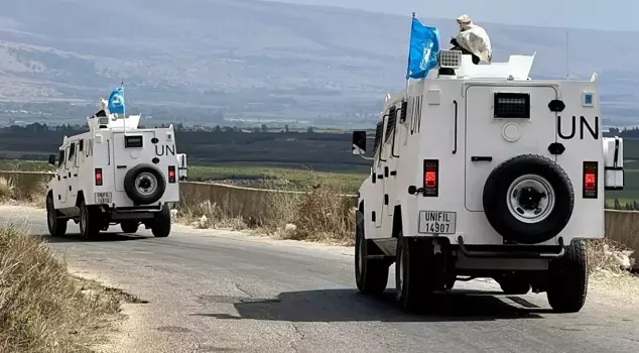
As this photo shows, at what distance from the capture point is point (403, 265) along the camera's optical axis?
49.8 feet

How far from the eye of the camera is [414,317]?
15039 mm

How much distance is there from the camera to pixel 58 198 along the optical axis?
101 feet

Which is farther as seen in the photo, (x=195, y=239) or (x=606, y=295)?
(x=195, y=239)

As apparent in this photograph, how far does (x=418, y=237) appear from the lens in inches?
584

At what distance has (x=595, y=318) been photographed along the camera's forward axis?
15008mm

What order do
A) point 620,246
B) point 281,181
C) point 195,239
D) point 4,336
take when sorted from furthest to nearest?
point 281,181 > point 195,239 > point 620,246 > point 4,336

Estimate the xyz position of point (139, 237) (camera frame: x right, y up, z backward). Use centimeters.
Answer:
(-370, -125, -2928)

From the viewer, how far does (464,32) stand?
16.4 metres

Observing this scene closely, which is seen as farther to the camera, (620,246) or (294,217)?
(294,217)

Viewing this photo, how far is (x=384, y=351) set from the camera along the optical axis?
1270 centimetres

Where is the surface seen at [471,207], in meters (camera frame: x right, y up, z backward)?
(1.56, -0.32, -14.70)

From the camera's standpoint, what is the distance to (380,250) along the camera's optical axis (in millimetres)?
17016

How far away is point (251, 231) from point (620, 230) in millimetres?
10940

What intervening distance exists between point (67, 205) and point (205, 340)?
1692 cm

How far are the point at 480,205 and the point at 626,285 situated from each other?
5126 mm

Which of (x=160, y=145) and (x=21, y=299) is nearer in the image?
(x=21, y=299)

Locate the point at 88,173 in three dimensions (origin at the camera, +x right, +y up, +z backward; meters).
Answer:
(-4.62, 0.05, -28.48)

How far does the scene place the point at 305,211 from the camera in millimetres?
28438

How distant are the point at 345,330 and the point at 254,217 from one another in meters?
17.7

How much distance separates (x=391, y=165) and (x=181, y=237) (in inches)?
541

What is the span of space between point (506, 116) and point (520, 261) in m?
1.50

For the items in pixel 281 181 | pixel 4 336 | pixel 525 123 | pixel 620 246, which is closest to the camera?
pixel 4 336
